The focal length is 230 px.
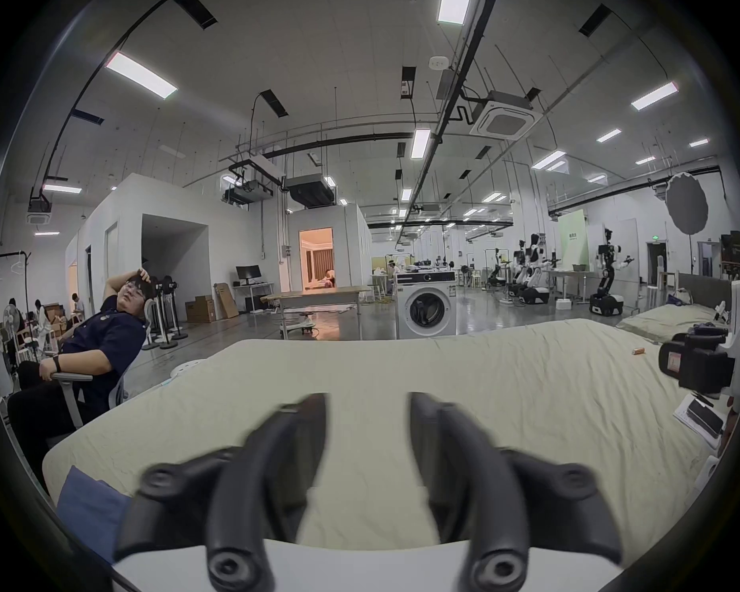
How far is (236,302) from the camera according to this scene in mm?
5256

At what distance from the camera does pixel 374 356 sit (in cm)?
82.1

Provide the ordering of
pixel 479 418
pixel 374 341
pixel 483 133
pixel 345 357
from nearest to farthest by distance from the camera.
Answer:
pixel 479 418
pixel 345 357
pixel 374 341
pixel 483 133

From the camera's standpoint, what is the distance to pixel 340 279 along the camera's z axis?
7019 mm

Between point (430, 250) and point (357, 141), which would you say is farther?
point (430, 250)

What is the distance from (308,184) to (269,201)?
1709 millimetres

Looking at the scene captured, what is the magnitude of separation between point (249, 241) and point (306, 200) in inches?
83.24

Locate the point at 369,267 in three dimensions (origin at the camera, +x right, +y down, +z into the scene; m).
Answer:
(-0.006, -1.001, 7.883)

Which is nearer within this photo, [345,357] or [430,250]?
[345,357]

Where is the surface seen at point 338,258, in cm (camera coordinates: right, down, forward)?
(-98.9, -119.3, 695.8)

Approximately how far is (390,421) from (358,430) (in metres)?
0.073

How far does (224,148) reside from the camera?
506.3cm

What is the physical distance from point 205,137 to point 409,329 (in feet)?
23.985

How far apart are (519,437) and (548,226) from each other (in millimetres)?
7829

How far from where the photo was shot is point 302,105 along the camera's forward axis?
412.8 centimetres

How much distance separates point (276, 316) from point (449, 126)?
7178 millimetres

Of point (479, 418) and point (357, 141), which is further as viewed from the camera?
point (357, 141)

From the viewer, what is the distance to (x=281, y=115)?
437.5 centimetres

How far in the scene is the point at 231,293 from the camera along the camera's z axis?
5111mm

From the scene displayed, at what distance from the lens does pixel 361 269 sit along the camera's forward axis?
692.3cm

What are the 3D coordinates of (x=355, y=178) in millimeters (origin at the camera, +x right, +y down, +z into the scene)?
(-624, -5003, 8789)

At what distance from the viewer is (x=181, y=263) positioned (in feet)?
14.333

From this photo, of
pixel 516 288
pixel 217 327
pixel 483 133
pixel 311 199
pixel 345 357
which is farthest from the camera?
pixel 311 199
